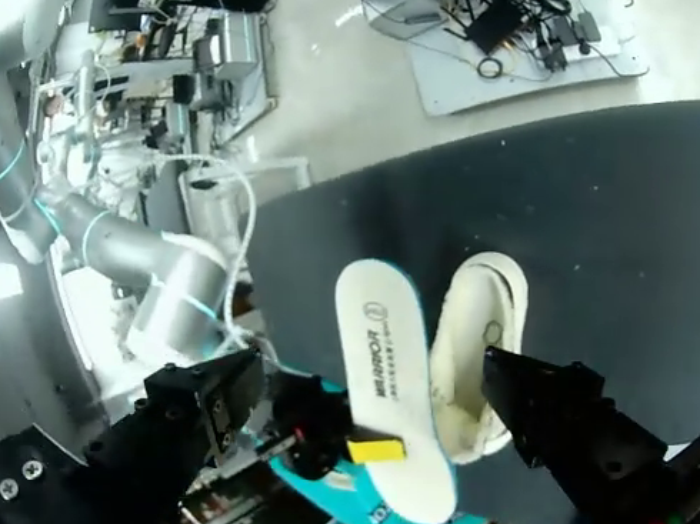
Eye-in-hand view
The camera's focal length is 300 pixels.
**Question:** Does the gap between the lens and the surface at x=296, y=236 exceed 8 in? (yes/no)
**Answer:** Yes.

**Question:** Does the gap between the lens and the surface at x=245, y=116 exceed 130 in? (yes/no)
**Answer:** No.

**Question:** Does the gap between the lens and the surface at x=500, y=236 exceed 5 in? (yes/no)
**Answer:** Yes.

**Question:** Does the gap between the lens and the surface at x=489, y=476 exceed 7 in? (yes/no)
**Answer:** Yes.

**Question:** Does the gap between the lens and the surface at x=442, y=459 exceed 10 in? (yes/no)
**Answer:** No.

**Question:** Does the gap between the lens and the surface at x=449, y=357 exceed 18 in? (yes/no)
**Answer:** No.

